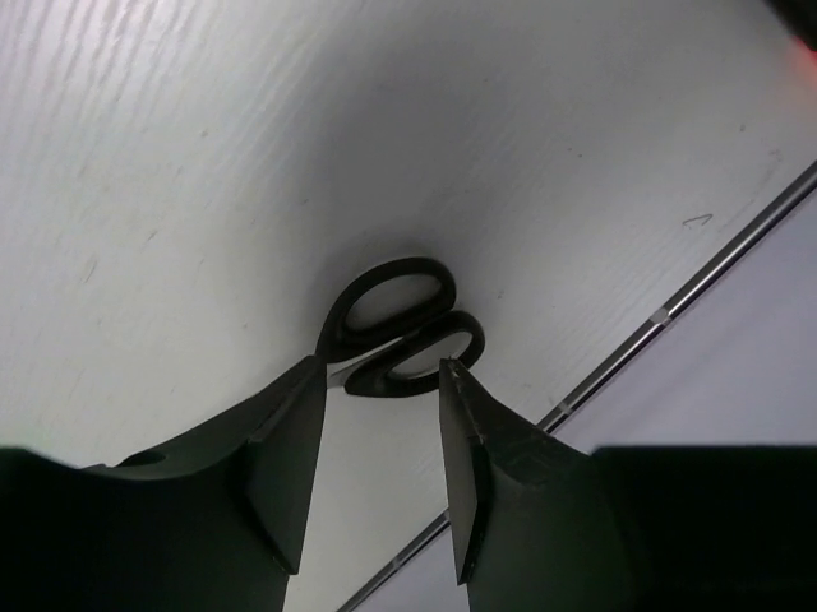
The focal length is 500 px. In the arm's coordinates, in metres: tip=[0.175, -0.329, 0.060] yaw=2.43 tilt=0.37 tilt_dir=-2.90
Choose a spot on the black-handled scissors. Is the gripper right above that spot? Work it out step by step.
Black-handled scissors: at (375, 349)
Where the gripper would land: (359, 293)
Gap right in the image ~ 0.006 m
Gap up in the image ~ -0.029 m
Image right, in the arm's axes = (cos(yaw), sin(yaw)) = (cos(2.43), sin(2.43)) = (-0.757, 0.653)
Image up, in the arm's axes = (-sin(yaw), cos(yaw)) = (-0.653, -0.757)
Move = gap right * image right + gap up * image up = 0.006 * (-0.757, 0.653) + (-0.029) * (-0.653, -0.757) = (0.014, 0.026) m
Target = tip + move = (0.175, -0.329) + (0.014, 0.026) = (0.189, -0.303) m
Distance to move = sqrt(0.014**2 + 0.026**2) = 0.030 m
Lined up (within 0.02 m)? 0.030 >= 0.02, so no
